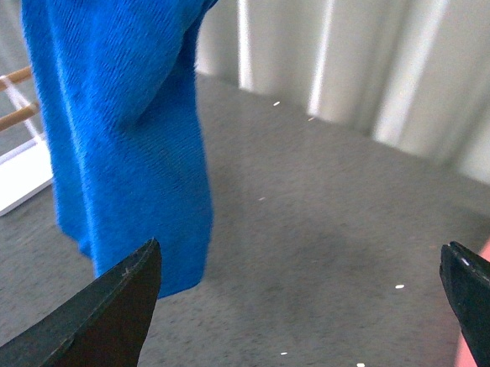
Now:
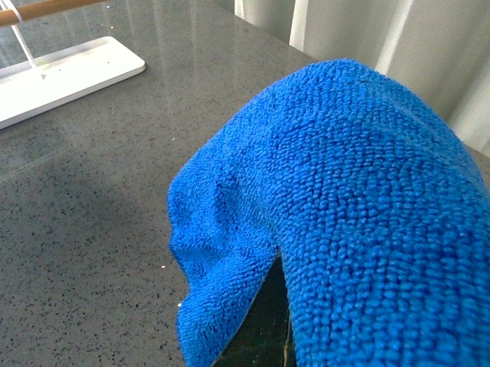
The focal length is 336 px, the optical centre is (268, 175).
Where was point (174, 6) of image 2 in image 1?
hidden
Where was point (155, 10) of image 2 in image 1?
hidden
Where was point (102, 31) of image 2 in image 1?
hidden
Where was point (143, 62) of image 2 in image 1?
hidden
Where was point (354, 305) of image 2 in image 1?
on the gripper
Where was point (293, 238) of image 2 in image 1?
moved
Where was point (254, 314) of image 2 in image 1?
on the gripper
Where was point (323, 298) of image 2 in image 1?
on the gripper
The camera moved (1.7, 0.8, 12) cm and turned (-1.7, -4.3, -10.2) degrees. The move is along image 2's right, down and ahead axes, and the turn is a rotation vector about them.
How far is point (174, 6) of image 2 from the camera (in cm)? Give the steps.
Match in image 1: hidden, so can't triangulate
Depth: about 66.6 cm
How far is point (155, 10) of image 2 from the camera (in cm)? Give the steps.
Match in image 1: hidden, so can't triangulate
Depth: about 64.6 cm
